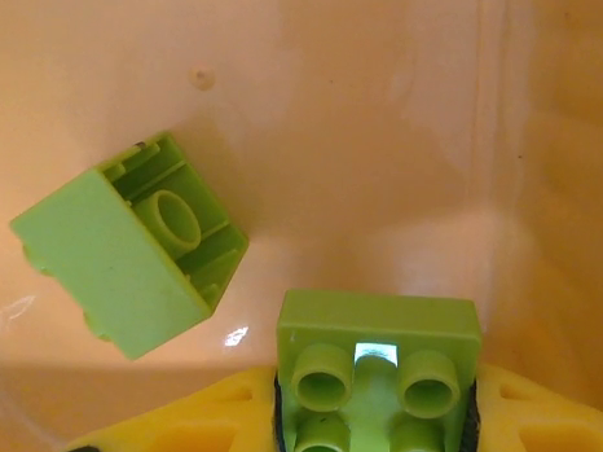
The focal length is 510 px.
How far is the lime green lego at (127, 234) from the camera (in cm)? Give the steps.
Actual size ≈ 3.1 cm
Edges: (82, 174), (194, 325)
Size in the image = √((194 − 82)² + (325 − 174)²) = 188 px
Distance = focal length × actual size / size in the image = 510 × 3.1 / 188 = 8.4 cm
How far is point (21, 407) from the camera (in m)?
0.131
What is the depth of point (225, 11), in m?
0.101
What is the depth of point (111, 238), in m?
0.083
